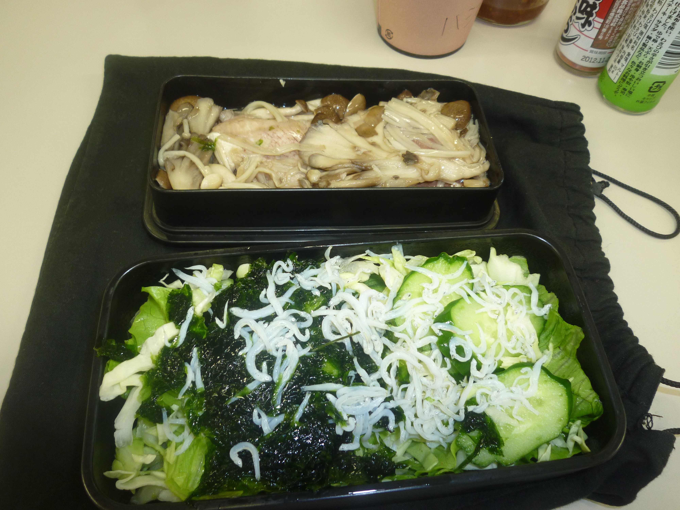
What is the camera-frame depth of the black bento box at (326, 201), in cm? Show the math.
Edge pixels: (149, 161), (499, 161)
Physical span parallel to the image plane ≈ 18.2 cm
Span in the image = 499 - 149 = 350 px
Focal length ≈ 490 px
Distance = focal length · physical span / span in the image = 490 · 18.2 / 350 = 25.5 cm
